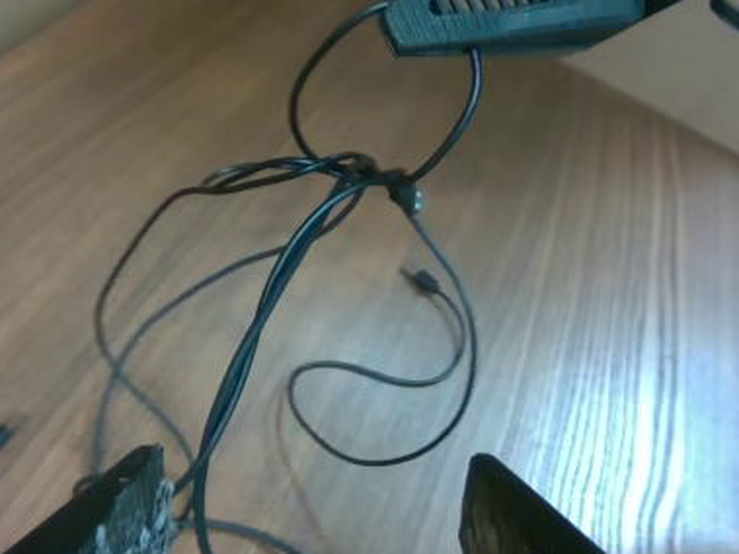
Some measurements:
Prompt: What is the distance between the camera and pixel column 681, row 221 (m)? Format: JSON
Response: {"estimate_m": 0.715}

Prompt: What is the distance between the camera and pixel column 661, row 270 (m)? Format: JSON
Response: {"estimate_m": 0.653}

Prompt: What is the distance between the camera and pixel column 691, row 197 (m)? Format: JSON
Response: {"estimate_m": 0.748}

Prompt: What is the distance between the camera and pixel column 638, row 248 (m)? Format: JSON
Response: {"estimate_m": 0.658}

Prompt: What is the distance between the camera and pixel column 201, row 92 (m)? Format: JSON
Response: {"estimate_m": 0.572}

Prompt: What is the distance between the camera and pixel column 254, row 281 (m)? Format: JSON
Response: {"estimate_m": 0.474}

